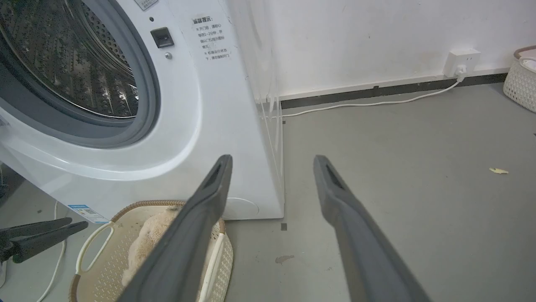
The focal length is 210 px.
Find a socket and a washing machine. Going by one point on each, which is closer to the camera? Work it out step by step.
Socket: at (464, 57), depth ≈ 70.6 cm
Washing machine: at (105, 130), depth ≈ 42.0 cm
Compare the depths: 42.0 < 70.6
Closer to the camera: washing machine
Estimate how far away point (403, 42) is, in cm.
69.9
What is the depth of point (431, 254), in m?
0.44
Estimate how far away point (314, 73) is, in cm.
79.8
